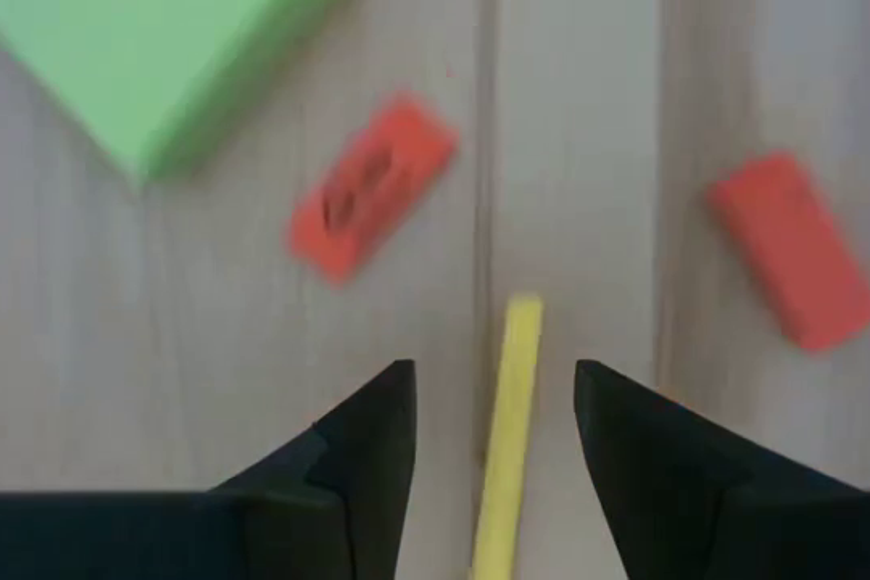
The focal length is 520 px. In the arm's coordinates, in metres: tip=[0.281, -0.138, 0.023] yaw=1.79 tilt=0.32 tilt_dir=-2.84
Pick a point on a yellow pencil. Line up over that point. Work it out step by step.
Yellow pencil: pixel (516, 379)
Going straight down, the gripper lands at: (493, 366)
Offset right in the picture ≈ 0.006 m
Offset up in the picture ≈ -0.003 m
Picture right, in the arm's axes = (cos(yaw), sin(yaw)) = (cos(1.79), sin(1.79)) = (-0.217, 0.976)
Picture up, in the arm's axes = (-sin(yaw), cos(yaw)) = (-0.976, -0.217)
Move = offset right · picture right + offset up · picture up = 0.006 · (-0.217, 0.976) + (-0.003) · (-0.976, -0.217) = (0.002, 0.007) m
Goal = tip + move = (0.281, -0.138) + (0.002, 0.007) = (0.283, -0.131) m
Distance to move = √(0.002² + 0.007²) = 0.007 m
Already lined up (within 0.02 m)? 0.007 < 0.02, so yes
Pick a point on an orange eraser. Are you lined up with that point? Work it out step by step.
Orange eraser: pixel (780, 224)
Going straight down, the gripper lands at: (493, 366)
Offset right in the picture ≈ 0.071 m
Offset up in the picture ≈ 0.035 m
Picture right, in the arm's axes = (cos(yaw), sin(yaw)) = (cos(1.79), sin(1.79)) = (-0.217, 0.976)
Picture up, in the arm's axes = (-sin(yaw), cos(yaw)) = (-0.976, -0.217)
Move = offset right · picture right + offset up · picture up = 0.071 · (-0.217, 0.976) + 0.035 · (-0.976, -0.217) = (-0.050, 0.062) m
Goal = tip + move = (0.281, -0.138) + (-0.050, 0.062) = (0.231, -0.076) m
Distance to move = √((-0.050)² + 0.062²) = 0.080 m
Lined up (within 0.02 m)? 0.080 ≥ 0.02, so no
